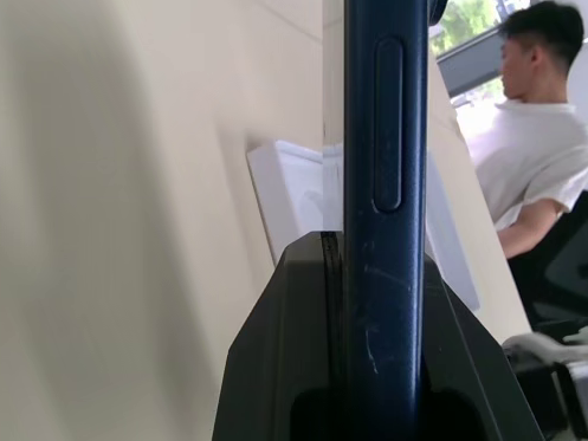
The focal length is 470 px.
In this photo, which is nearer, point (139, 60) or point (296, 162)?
point (139, 60)

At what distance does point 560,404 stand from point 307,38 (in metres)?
0.304

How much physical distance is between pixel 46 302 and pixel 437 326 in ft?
0.410

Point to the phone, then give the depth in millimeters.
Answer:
(386, 97), 59 millimeters

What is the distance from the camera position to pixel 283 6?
0.352m

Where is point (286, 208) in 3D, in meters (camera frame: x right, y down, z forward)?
(-0.004, -0.007, 0.268)

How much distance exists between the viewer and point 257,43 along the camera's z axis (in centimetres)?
30.3

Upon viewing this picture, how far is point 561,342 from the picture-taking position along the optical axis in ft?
0.964

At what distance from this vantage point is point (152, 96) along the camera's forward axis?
213mm

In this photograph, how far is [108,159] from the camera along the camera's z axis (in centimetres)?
18.4

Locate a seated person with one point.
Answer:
(536, 157)

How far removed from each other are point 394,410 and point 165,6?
24.0 cm

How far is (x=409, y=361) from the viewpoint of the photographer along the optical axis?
5.9 centimetres

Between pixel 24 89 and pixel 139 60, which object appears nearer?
pixel 24 89

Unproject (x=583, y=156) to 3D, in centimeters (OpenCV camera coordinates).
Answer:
(68.0, -15.0, 106.4)

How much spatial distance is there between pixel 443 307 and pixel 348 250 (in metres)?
0.023

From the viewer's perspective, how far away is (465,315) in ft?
0.238

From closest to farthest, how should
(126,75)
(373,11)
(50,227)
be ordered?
(373,11), (50,227), (126,75)

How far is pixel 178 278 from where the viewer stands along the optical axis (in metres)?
0.194
